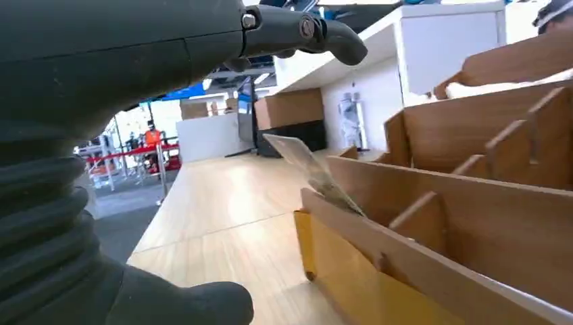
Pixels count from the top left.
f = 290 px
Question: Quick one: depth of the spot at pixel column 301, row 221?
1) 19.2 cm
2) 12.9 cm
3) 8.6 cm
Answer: 1

